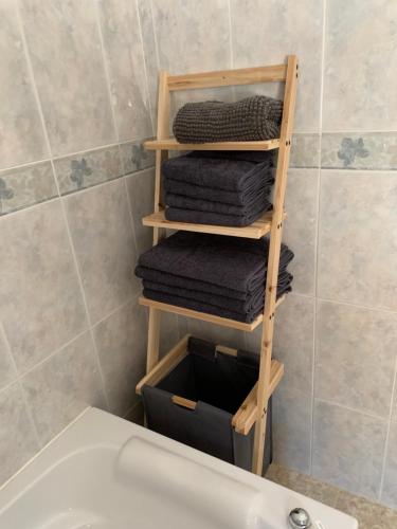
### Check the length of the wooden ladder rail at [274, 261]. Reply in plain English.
127 centimeters end to end.

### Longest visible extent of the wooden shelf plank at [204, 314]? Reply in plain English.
Around 40 centimeters, longest side.

